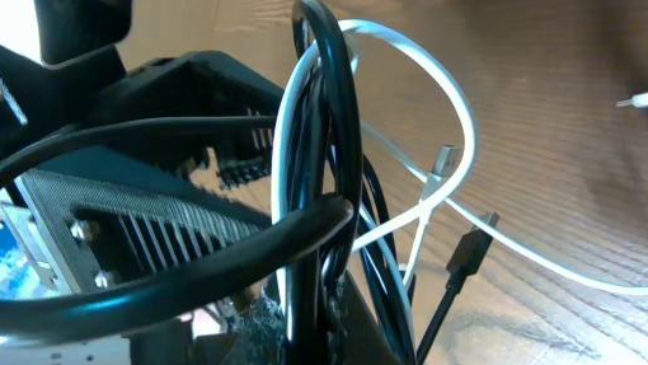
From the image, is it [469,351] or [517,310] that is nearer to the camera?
[517,310]

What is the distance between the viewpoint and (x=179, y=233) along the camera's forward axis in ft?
0.364

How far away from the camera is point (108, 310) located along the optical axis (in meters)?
0.053

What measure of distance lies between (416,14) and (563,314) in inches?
9.33

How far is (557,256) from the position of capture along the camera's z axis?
22.5 cm

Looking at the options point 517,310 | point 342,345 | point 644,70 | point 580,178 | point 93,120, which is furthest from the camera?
point 517,310

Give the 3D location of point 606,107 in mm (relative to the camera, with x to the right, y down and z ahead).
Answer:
(138, -37, 208)

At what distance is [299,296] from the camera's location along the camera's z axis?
7.6 centimetres

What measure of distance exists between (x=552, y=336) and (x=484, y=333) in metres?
0.043

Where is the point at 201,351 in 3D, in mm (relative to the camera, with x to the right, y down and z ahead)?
(-147, 201, 492)

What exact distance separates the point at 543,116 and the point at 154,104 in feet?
0.671

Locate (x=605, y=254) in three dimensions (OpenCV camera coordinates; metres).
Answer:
(0.133, 0.034, 0.205)

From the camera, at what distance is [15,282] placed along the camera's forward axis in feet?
2.827

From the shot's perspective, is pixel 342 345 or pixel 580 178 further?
pixel 580 178

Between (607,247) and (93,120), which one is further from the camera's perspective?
(607,247)

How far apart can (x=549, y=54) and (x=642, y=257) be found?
0.114 m

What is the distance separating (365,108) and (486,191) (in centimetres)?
15.3

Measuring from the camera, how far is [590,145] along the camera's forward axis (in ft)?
0.699

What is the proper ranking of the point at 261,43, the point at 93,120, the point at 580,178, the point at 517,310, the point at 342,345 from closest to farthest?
the point at 342,345
the point at 93,120
the point at 580,178
the point at 517,310
the point at 261,43

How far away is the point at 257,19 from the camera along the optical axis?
670mm

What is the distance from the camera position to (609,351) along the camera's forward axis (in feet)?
0.662

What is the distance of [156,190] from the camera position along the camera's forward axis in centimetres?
10.8

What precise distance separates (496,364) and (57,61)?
0.875 feet
